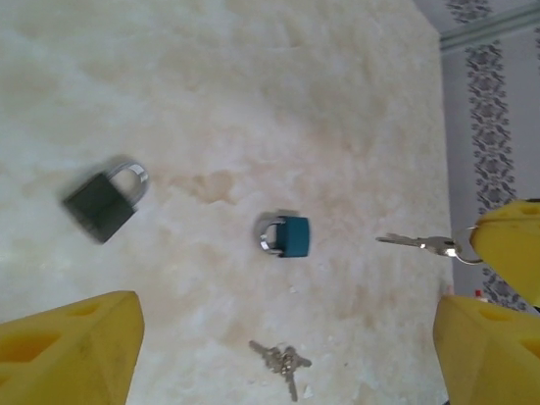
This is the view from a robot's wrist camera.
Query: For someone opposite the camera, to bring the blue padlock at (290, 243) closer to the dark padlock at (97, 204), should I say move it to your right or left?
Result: right
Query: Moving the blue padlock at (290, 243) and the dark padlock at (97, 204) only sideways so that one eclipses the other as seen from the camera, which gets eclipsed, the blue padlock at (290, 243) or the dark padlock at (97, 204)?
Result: the blue padlock
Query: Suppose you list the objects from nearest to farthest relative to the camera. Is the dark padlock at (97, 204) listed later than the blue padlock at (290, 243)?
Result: no
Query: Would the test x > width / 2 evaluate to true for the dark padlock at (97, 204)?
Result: no
